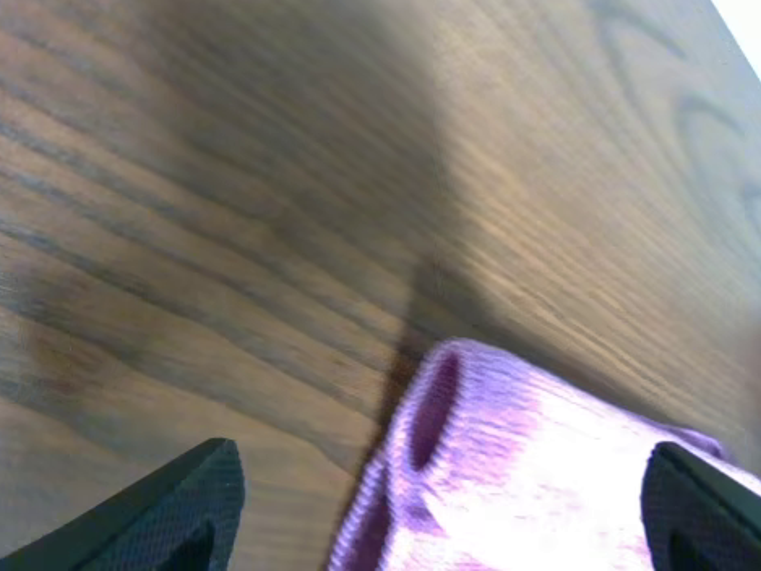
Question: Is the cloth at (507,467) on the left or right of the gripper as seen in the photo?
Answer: right

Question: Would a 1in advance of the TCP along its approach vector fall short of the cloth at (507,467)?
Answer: yes

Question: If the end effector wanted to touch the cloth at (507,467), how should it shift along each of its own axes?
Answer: right: 0.9in, down: 2.1in and forward: 2.0in

